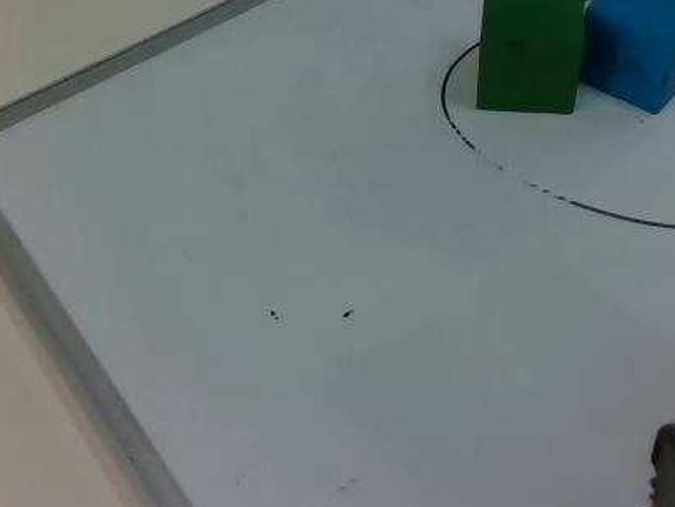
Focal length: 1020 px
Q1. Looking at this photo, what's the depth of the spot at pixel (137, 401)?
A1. about 441 mm

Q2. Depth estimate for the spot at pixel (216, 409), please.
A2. about 436 mm

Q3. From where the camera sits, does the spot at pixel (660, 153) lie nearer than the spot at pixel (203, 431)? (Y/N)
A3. N

